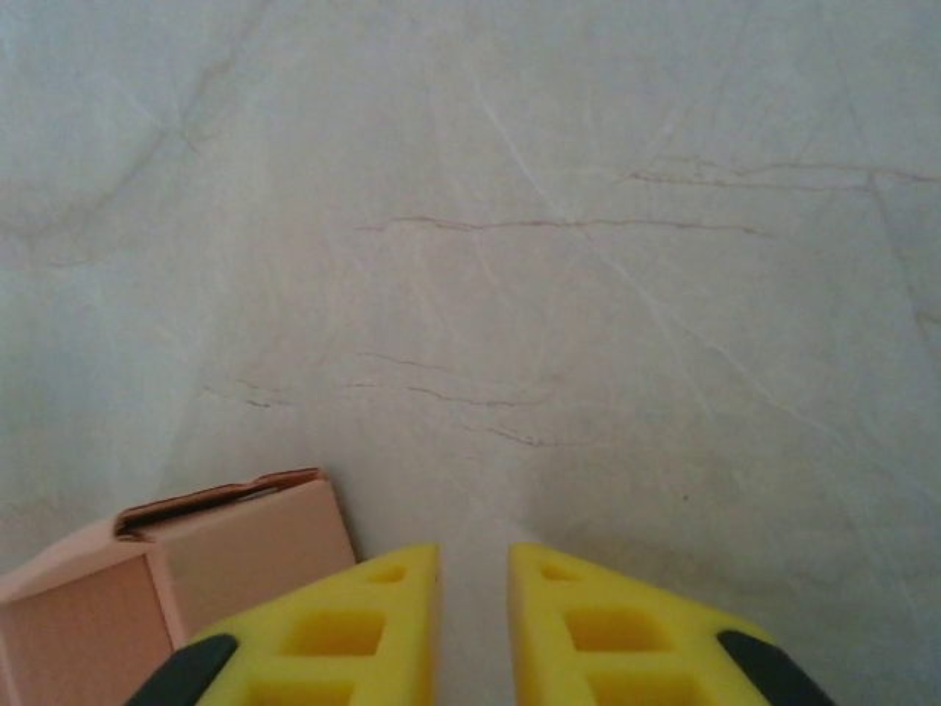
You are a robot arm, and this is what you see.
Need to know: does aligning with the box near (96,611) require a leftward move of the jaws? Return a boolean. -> true
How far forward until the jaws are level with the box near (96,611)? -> Estimated 5.1 cm.
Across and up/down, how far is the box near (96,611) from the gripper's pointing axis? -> It's 11.1 cm to the left and 7.1 cm down.
